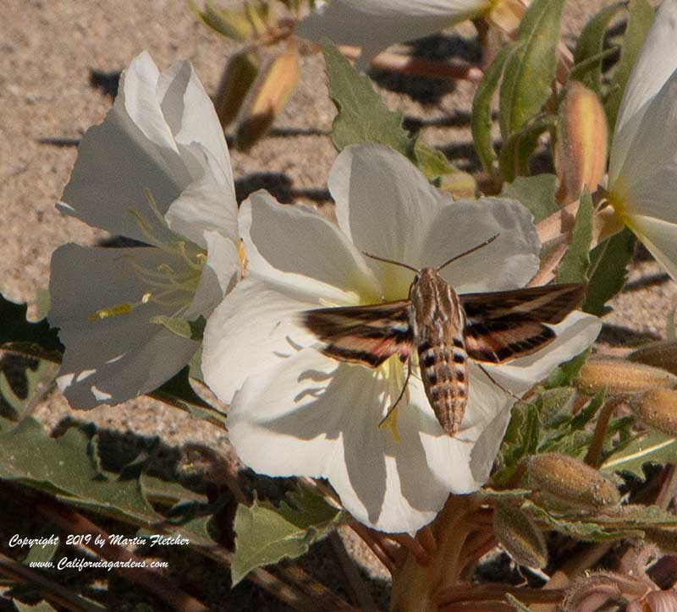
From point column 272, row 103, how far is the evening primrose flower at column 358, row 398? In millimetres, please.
197 mm.
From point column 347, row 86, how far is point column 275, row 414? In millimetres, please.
92 mm.
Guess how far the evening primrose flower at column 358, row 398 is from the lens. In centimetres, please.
37.3 cm.
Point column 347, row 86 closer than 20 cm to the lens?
No.
